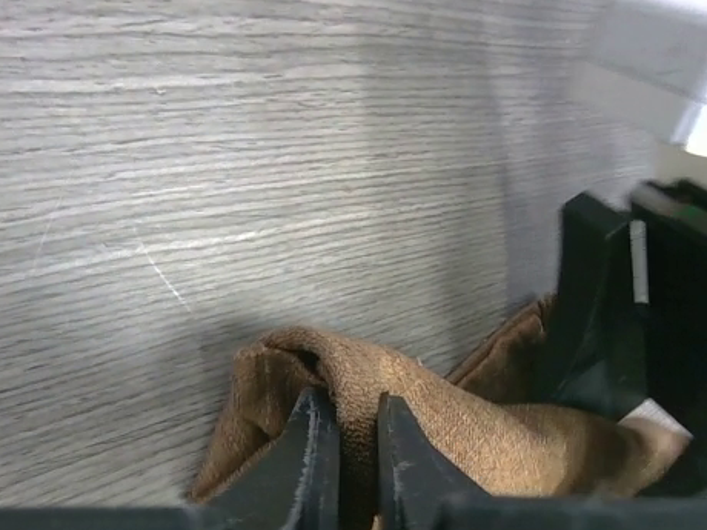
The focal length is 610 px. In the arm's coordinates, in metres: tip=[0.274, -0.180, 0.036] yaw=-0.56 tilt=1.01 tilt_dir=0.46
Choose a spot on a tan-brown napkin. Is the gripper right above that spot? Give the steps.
Tan-brown napkin: pixel (517, 447)
Where the gripper would land: (297, 394)
Gap right in the image ≈ 0.050 m
Gap up in the image ≈ -0.016 m
Image right, in the arm's axes = (cos(yaw), sin(yaw)) = (cos(-0.56), sin(-0.56)) = (0.847, -0.531)
Image up, in the arm's axes = (-sin(yaw), cos(yaw)) = (0.531, 0.847)
Move = gap right · image right + gap up · image up = 0.050 · (0.847, -0.531) + (-0.016) · (0.531, 0.847) = (0.034, -0.040) m
Goal = tip + move = (0.274, -0.180) + (0.034, -0.040) = (0.308, -0.220) m
Distance to move = √(0.034² + (-0.040)²) = 0.052 m
Lined up (within 0.02 m)? 0.052 ≥ 0.02, so no
